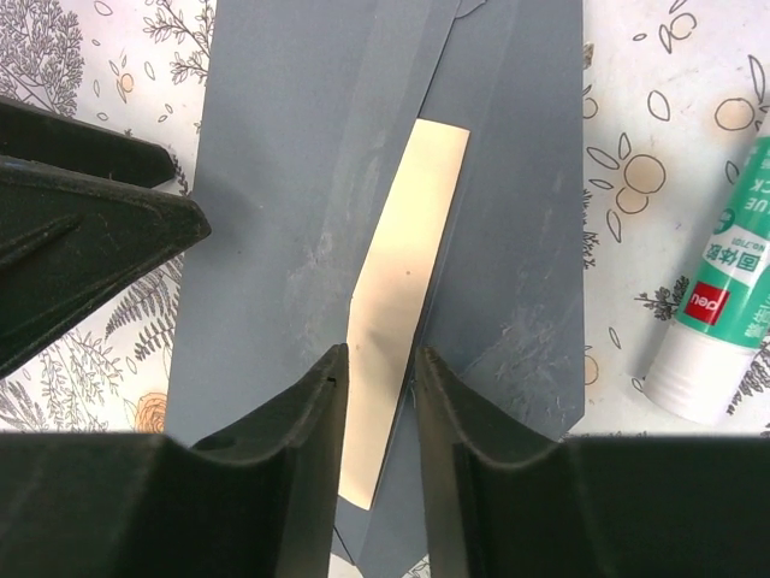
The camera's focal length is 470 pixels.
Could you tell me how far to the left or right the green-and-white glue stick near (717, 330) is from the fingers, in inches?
Right: 3.2 in.
